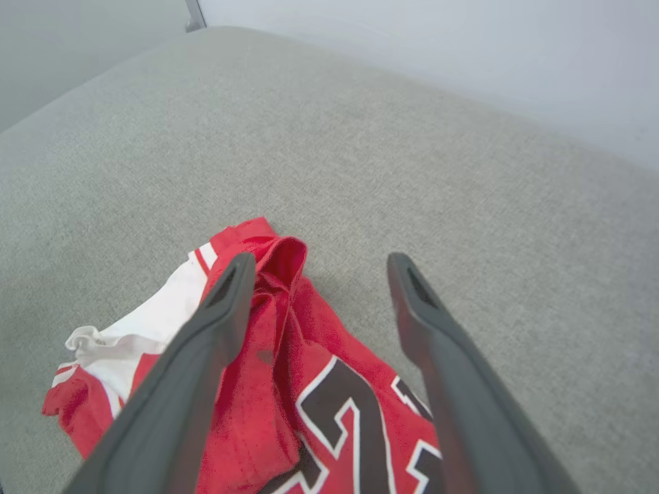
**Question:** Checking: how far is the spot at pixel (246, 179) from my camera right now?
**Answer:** Depth: 11.5 inches.

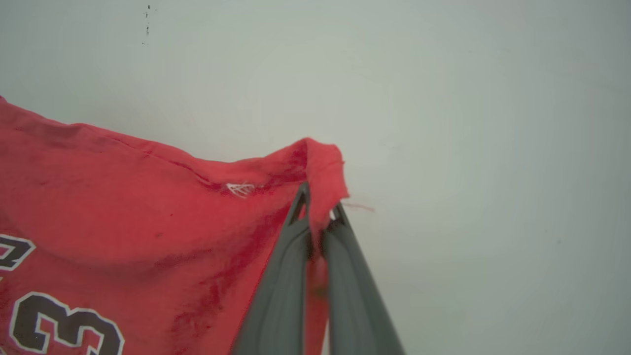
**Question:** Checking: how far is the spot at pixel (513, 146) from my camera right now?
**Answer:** Depth: 9.7 inches.

